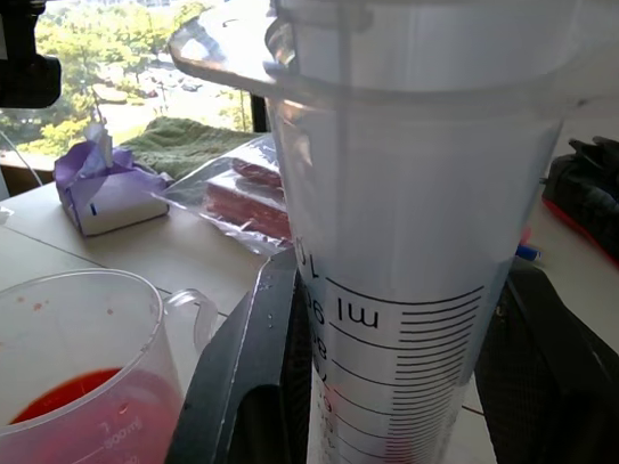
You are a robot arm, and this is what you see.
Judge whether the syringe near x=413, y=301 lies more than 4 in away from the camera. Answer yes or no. no
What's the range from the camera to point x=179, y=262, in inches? ~15.2 in
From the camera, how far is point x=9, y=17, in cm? ~10.8 cm
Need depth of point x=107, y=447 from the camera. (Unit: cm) ~16.7 cm
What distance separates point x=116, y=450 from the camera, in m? ~0.172 m
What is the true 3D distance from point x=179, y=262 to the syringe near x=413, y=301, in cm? ~35.0 cm
